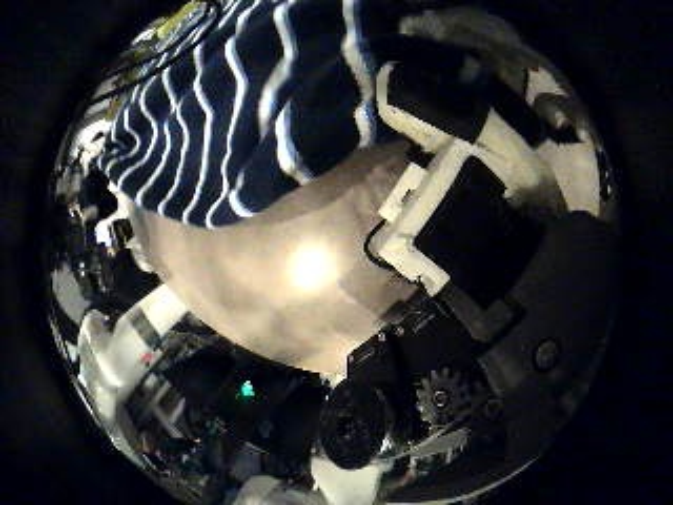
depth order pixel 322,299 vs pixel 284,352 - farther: pixel 284,352
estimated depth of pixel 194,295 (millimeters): 161
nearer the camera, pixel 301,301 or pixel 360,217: pixel 360,217
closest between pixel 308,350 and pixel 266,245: pixel 266,245
